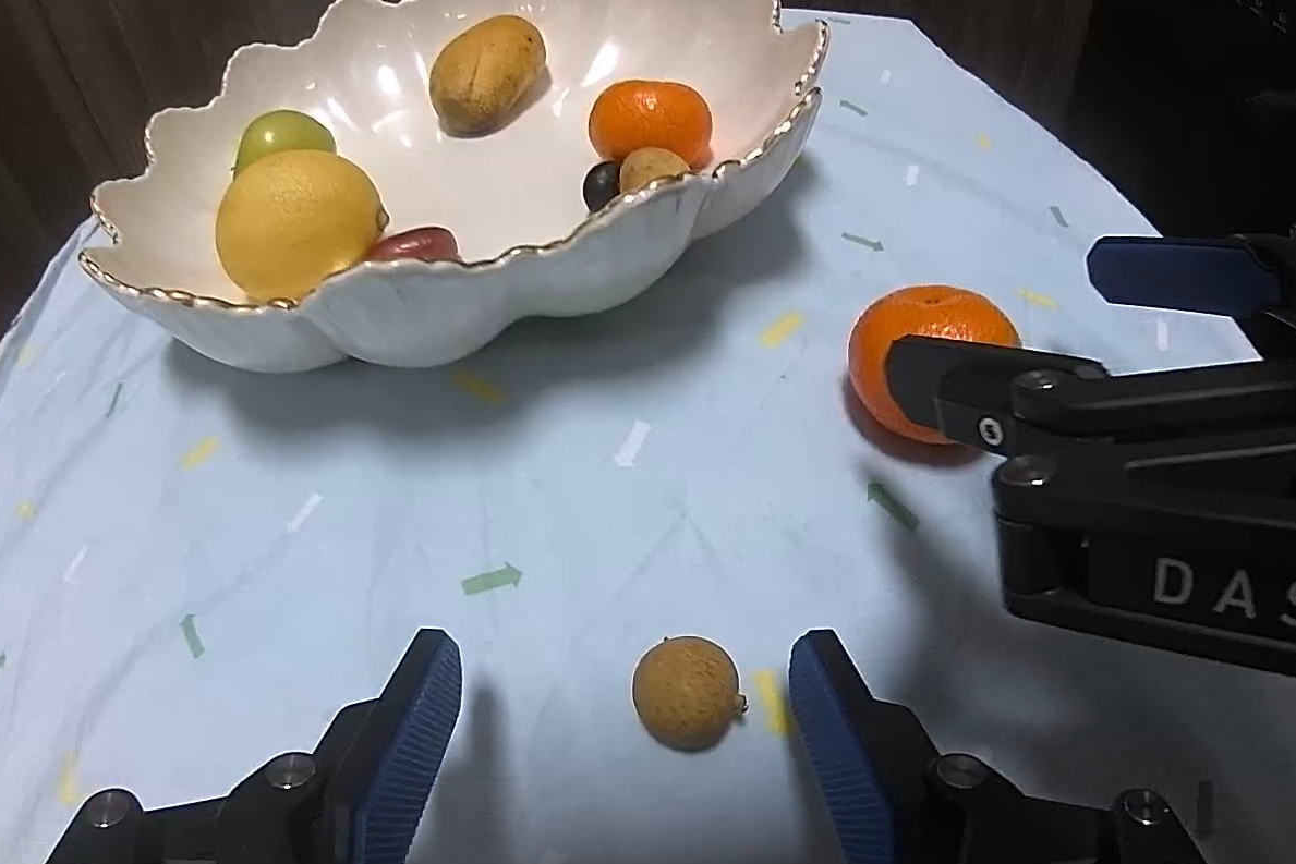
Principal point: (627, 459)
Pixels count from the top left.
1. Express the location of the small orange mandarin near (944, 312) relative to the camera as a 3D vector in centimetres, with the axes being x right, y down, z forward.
(8.0, -4.0, 15.1)
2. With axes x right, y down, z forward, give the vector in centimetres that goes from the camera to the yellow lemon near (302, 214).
(-10.3, -8.2, 18.6)
